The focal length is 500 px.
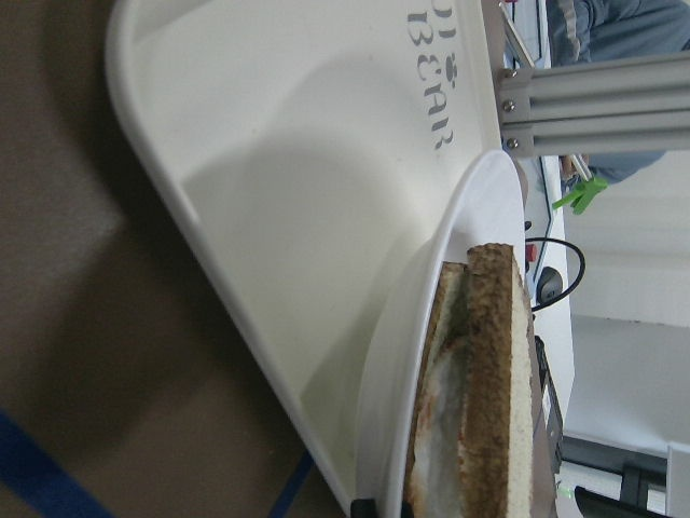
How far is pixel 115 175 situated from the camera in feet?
0.43

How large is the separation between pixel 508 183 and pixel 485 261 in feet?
0.29

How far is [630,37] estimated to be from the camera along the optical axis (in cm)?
130.1

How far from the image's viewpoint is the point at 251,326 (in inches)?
6.61

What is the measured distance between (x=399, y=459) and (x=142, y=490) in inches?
2.99

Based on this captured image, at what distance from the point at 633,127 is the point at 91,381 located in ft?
1.26

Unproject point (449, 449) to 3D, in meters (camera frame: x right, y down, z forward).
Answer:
(0.031, 0.055, 0.148)

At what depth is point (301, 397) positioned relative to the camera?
0.20 meters

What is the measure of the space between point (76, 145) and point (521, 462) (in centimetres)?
15.4

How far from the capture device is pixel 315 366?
0.697 feet

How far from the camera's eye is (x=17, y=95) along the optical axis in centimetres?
11.1

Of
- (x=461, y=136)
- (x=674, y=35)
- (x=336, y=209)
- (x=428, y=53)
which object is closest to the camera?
(x=336, y=209)

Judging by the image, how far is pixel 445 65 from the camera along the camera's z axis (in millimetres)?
307

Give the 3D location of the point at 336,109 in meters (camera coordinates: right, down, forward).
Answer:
(-0.004, -0.065, 0.214)

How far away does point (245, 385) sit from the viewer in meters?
0.18

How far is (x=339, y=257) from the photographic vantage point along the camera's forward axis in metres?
0.22

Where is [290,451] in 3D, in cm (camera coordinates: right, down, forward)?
(-2.3, 7.8, 20.6)

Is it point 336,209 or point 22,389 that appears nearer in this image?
point 22,389

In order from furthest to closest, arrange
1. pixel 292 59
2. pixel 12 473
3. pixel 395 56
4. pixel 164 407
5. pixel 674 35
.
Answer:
1. pixel 674 35
2. pixel 395 56
3. pixel 292 59
4. pixel 164 407
5. pixel 12 473

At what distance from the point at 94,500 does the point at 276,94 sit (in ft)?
0.46

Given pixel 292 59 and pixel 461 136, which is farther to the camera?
pixel 461 136

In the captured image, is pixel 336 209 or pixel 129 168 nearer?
pixel 129 168

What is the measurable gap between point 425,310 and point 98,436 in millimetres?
100
